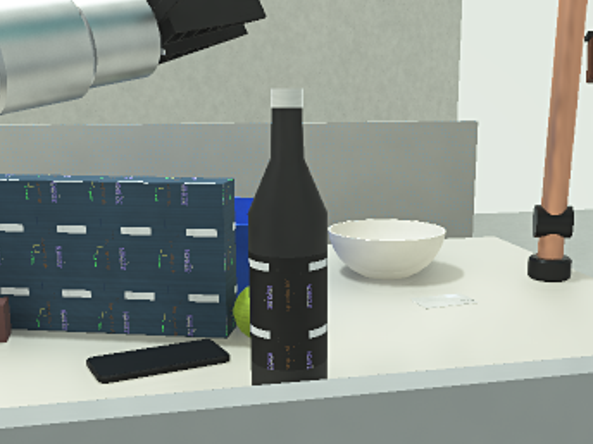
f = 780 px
Q1. What is the depth value of the bottle at pixel (288, 257)?
A1. approximately 71.9 centimetres

Q2. At what distance from the camera does the point at (287, 284) appear?
A2. approximately 72.4 centimetres

Q3. So how far away from us is the box at pixel (111, 253) in this picture?
A3. approximately 96.5 centimetres

Q4. the depth at the point at (74, 246)?
A4. approximately 97.1 centimetres

Q5. Now find how far the point at (56, 312) is from the point at (287, 284).
A5. approximately 40.0 centimetres

Q6. depth from camera for the point at (197, 317)
A6. approximately 96.1 centimetres

